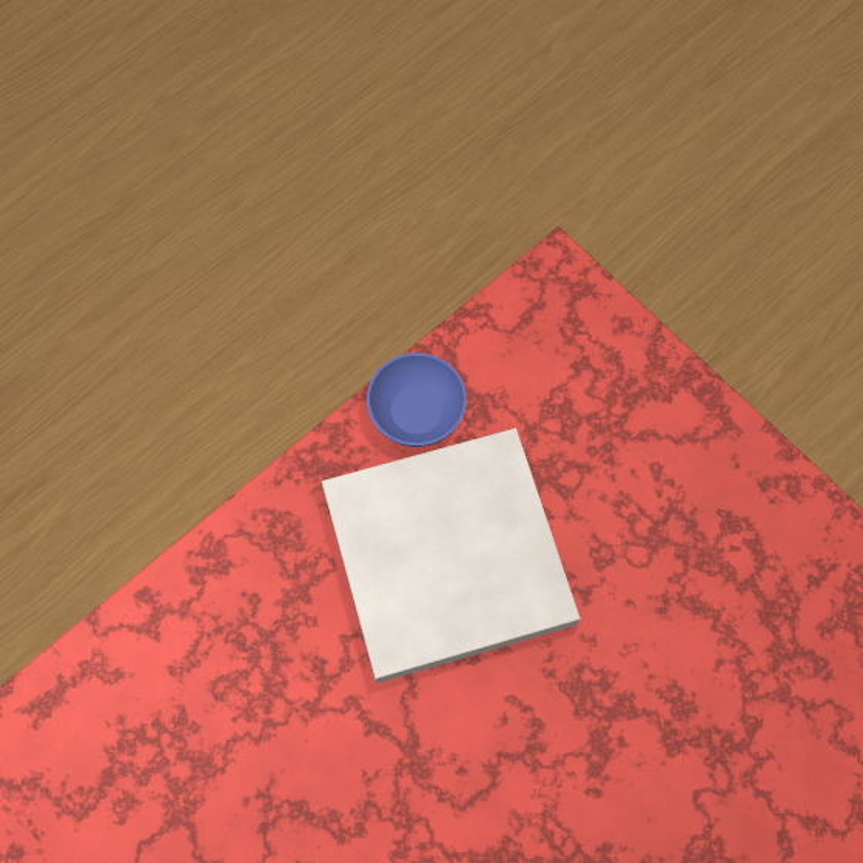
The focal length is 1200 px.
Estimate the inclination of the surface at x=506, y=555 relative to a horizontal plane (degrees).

0 degrees.

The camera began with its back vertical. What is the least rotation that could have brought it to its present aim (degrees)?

70 degrees.

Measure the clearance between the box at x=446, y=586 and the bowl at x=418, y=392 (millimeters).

7 mm.

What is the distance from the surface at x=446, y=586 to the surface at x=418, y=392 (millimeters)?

215 mm.

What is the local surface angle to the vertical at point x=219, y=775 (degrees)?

90 degrees.

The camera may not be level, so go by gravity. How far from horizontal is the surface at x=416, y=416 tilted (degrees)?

0 degrees.

